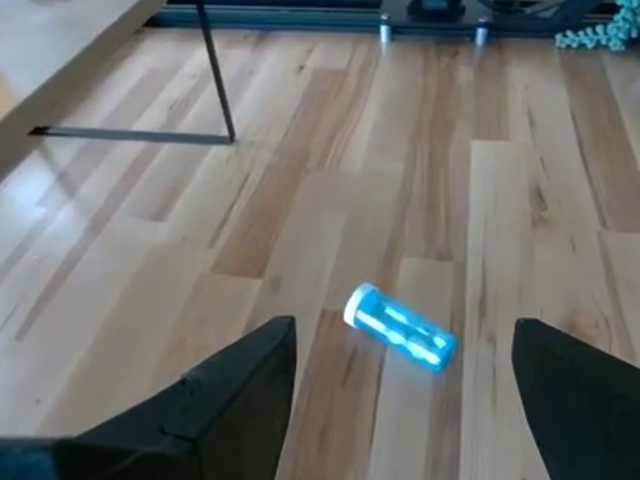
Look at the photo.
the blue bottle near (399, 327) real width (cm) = 2.4
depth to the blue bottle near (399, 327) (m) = 0.285
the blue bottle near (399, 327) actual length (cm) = 6.6
